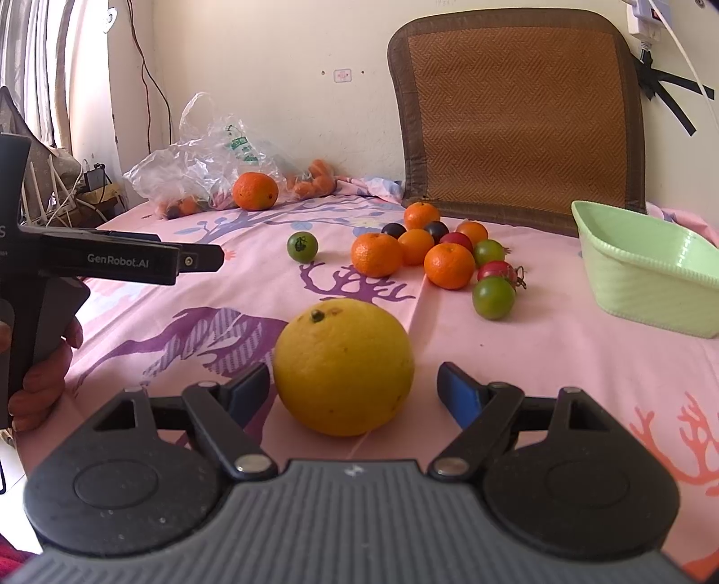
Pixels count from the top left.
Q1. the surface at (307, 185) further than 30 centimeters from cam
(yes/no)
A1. Yes

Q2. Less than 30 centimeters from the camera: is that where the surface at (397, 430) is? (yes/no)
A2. Yes

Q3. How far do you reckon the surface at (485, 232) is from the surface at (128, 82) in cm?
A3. 89.4

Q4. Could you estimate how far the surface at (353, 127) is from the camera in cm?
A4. 53.6

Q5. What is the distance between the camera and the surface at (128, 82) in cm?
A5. 59.6

